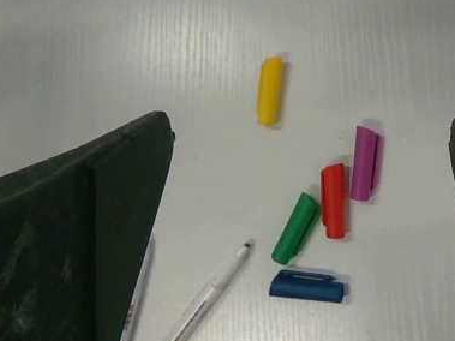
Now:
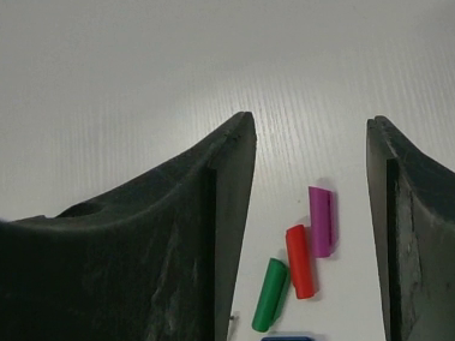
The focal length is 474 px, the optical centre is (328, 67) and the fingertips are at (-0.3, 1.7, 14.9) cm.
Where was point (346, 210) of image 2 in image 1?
[392, 156]
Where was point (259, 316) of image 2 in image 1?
[282, 247]
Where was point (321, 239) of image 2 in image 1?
[363, 182]
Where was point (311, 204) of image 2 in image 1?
[357, 145]
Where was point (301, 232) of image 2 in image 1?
[341, 171]
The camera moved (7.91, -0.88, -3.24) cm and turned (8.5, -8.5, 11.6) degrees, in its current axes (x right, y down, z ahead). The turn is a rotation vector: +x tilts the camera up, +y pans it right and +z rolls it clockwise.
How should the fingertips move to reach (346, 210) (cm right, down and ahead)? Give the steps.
Same point in image 1: (392, 156)
Lens distortion: small
With the camera's turn undone = (392, 156) rotated by (-8.5, 8.5, -11.6) degrees = (495, 212)
Disparity in x = 495 − 346 = 149 px
Pixels from centre = 495 − 328 = 167 px
Depth = (focal length × move right − pixels from centre × move ahead) ÷ disparity = (474 × 7.91 − 167 × (-3.24)) ÷ 149 = (3749.34 − (-541.08)) ÷ 149 = 4290.42 ÷ 149 = 28.8 cm
Right of the camera = (x − centre x) × depth ÷ focal length = (346 − 328) × 28.8 ÷ 474 = 1.1 cm
Down from the camera = (y − centre y) × depth ÷ focal length = (210 − 67) × 28.8 ÷ 474 = 8.7 cm
From the fingertips = (right, down, depth) − fingertips = (1.1, 8.7, 28.8) − (-0.3, 1.7, 14.9) = (1.4, 7.0, 13.9) cm
Between the fingers? no
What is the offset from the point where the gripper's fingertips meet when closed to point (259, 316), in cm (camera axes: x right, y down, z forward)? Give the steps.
Same point in image 1: (282, 247)
Lens distortion: small
With the camera's turn undone = (282, 247) rotated by (-8.5, 8.5, -11.6) degrees = (399, 332)
Disparity in x = 399 − 259 = 140 px
Pixels from centre = 399 − 328 = 71 px
Depth = (focal length × move right − pixels from centre × move ahead) ÷ disparity = (474 × 7.91 − 71 × (-3.24)) ÷ 140 = (3749.34 − (-230.04)) ÷ 140 = 3979.38 ÷ 140 = 28.4 cm
Right of the camera ≈ -4.2 cm
Down from the camera ≈ 15.1 cm
From the fingertips = (right, down, depth) − fingertips = (-4.2, 15.1, 28.4) − (-0.3, 1.7, 14.9) = (-3.9, 13.4, 13.5) cm
Between the fingers? no
